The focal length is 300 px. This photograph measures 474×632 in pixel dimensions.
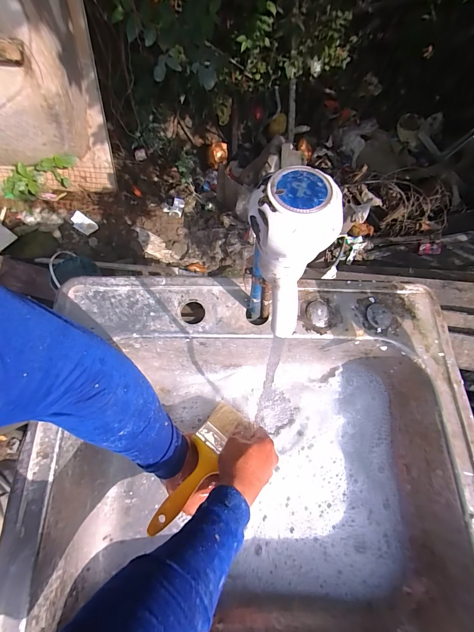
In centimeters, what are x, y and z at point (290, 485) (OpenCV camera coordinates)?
(9.1, 28.7, 49.9)

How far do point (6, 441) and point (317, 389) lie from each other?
117.7cm

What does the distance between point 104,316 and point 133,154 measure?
1.741m

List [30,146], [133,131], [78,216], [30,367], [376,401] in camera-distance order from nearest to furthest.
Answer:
1. [30,367]
2. [376,401]
3. [30,146]
4. [78,216]
5. [133,131]

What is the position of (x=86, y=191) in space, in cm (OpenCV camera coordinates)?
(-76.6, -63.2, 150.3)

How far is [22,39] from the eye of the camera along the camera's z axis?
2.672 feet

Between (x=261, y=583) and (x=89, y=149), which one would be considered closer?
(x=261, y=583)

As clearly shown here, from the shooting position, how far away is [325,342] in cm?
48.5

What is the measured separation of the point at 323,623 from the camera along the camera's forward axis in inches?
16.11

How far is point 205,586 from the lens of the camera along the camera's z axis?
0.991ft

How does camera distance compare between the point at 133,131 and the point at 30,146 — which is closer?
the point at 30,146

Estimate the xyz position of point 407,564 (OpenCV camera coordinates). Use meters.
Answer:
(0.261, 0.379, 0.452)

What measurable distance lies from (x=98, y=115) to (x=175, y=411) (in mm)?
1389

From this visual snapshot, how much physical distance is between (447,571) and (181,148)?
227.9 centimetres

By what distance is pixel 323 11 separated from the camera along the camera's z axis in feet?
6.409

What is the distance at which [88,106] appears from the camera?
1.245m

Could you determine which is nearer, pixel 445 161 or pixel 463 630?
pixel 463 630

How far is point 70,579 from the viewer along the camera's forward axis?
0.404 metres

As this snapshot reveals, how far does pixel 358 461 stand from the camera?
0.510 metres

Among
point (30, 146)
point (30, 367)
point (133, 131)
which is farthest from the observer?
point (133, 131)

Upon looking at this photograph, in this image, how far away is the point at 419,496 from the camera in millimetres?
460

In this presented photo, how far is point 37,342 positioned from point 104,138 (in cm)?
148.7

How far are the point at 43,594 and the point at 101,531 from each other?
103 mm
